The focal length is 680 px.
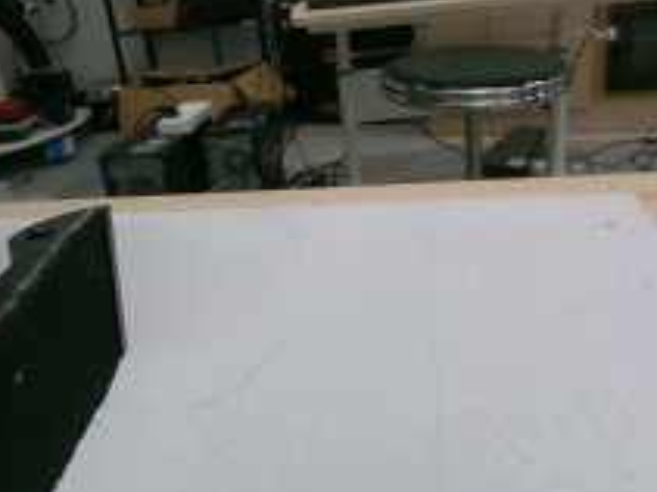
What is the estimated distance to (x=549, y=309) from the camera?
1.003 feet

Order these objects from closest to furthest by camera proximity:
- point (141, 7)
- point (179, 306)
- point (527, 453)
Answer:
point (527, 453), point (179, 306), point (141, 7)

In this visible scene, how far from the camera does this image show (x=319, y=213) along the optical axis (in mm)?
433

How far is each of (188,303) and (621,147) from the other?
7.773 feet

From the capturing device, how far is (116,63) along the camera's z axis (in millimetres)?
3279

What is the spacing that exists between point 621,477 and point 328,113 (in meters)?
2.818

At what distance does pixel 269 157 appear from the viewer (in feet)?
6.252

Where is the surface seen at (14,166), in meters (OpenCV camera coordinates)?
(-1.333, -0.338, 2.836)

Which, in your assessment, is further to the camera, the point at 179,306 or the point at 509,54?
the point at 509,54

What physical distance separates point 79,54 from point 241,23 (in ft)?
2.968

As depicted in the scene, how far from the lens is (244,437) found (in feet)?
0.817

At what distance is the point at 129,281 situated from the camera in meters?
0.372

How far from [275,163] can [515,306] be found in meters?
1.681

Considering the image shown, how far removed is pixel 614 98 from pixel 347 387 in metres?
2.552

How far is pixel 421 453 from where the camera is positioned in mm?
233

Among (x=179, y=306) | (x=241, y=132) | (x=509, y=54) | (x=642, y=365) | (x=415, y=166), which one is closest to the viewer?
(x=642, y=365)

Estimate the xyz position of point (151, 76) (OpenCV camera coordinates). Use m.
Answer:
(-0.793, -0.760, 2.983)

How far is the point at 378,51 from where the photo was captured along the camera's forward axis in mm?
2703

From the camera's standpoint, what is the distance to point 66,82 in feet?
10.336

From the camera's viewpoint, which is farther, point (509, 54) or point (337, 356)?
point (509, 54)

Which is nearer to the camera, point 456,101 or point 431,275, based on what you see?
point 431,275

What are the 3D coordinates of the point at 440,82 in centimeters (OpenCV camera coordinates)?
(18.1, -26.5, 108.5)

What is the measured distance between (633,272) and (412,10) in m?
1.156
